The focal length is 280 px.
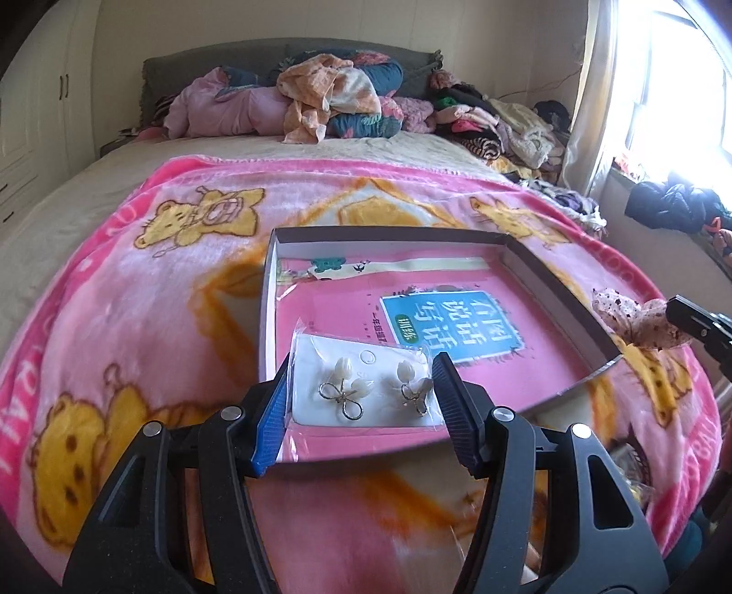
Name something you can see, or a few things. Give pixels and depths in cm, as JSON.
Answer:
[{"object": "pink bear blanket", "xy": [151, 319], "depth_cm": 20.0}, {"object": "bagged card", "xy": [366, 365], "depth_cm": 11.3}, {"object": "pink book", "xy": [438, 319], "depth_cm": 24.4}]

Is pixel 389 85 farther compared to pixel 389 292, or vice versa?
pixel 389 85

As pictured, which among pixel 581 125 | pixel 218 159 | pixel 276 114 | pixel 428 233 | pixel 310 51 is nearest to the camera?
pixel 428 233

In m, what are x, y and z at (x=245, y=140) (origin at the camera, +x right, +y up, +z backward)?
(-0.452, 0.569, -0.888)

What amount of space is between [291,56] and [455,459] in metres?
2.04

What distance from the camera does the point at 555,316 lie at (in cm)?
26.7

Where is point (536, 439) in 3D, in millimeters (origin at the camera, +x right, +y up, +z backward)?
(50, -44, -63)

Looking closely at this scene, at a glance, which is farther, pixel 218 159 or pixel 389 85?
pixel 389 85

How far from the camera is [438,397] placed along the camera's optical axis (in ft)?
0.34

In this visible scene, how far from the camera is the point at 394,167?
618 millimetres

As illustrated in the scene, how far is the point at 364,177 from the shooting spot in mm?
511

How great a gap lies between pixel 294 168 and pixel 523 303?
1.618 ft

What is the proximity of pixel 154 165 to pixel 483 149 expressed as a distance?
1543 millimetres

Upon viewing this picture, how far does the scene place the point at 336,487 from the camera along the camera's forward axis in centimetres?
13.0

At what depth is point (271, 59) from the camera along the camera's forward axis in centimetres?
127.2

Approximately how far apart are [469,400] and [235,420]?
0.07 m

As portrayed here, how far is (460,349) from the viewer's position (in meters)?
0.22

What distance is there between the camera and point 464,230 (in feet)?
1.08
